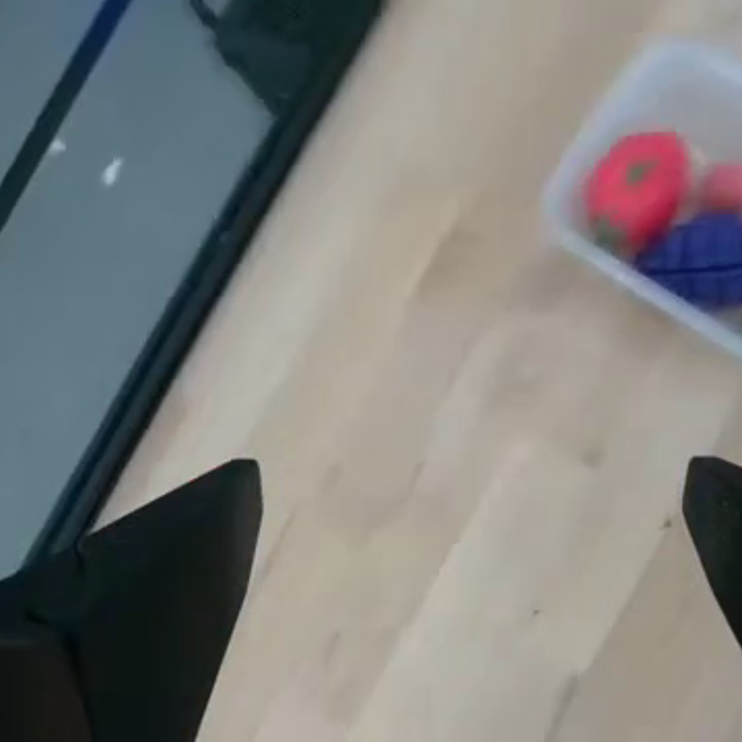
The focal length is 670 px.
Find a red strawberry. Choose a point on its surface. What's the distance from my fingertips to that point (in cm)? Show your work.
Where the fingertips would meet: pixel (479, 494), depth ≈ 11.0 cm
Red strawberry: pixel (639, 178), depth ≈ 33.6 cm
Ahead = object depth - fingertip depth = 33.6 - 11.0 = 22.6 cm
Right of the fingertips ≈ 10.2 cm
Down from the fingertips ≈ -12.0 cm
Total distance = √(ahead² + right² + down²) = √(22.6² + 10.2² + (-12.0)²) = 27.5 cm
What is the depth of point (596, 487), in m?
0.366
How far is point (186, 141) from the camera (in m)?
1.464
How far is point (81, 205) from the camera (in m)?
1.507
